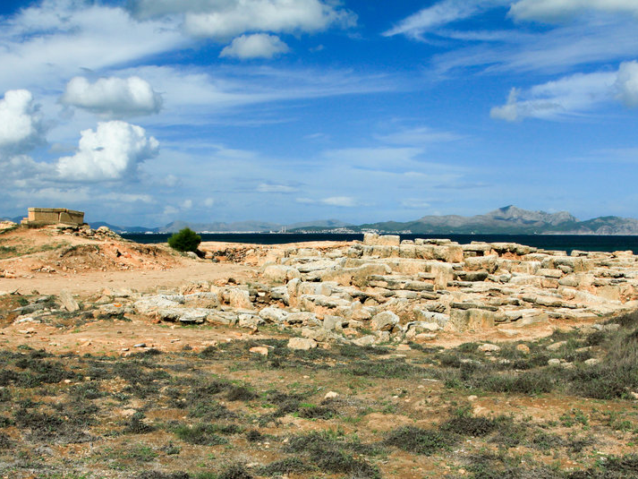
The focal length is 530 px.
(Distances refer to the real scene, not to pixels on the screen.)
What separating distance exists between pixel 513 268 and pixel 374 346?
10829mm

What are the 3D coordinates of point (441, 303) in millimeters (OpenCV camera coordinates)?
(3549, 1853, 15520)

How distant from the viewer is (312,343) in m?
11.8

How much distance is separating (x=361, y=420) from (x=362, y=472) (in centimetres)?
165

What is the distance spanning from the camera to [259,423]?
694cm

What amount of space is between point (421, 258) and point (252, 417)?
1586cm

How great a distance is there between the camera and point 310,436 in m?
6.44

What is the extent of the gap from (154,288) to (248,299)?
17.0 feet

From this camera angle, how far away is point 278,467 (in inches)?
220

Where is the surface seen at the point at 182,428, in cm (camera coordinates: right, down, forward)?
(-173, 239, 657)

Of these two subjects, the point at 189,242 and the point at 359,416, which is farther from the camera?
the point at 189,242

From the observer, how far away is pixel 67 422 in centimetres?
654

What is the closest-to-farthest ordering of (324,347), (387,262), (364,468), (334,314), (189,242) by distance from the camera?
1. (364,468)
2. (324,347)
3. (334,314)
4. (387,262)
5. (189,242)

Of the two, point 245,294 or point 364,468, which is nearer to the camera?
point 364,468

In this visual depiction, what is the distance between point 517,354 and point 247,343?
5763mm

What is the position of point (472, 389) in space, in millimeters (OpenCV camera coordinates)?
(2352, 2310, 8212)

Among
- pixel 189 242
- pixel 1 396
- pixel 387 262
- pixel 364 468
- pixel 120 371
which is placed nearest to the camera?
pixel 364 468

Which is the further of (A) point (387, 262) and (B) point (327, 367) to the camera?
(A) point (387, 262)

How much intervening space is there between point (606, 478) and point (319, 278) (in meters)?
14.2

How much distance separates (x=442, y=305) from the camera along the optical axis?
15418mm

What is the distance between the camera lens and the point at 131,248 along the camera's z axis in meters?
29.4

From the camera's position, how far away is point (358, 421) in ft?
23.4

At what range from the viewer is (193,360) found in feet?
33.7
